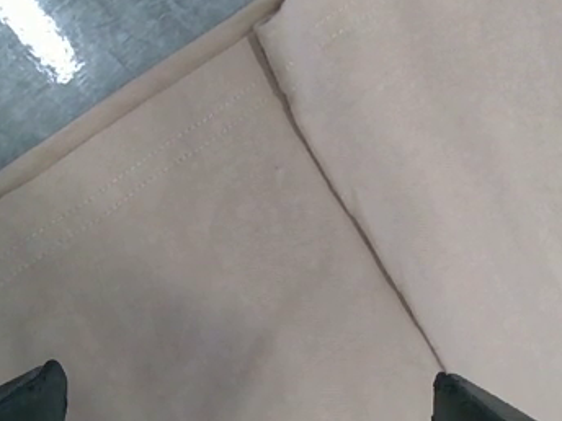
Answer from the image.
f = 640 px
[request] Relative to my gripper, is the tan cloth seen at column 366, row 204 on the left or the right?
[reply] Right!
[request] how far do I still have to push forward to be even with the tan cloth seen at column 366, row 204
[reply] Something like 110 mm.
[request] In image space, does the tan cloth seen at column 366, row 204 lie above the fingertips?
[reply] Yes.
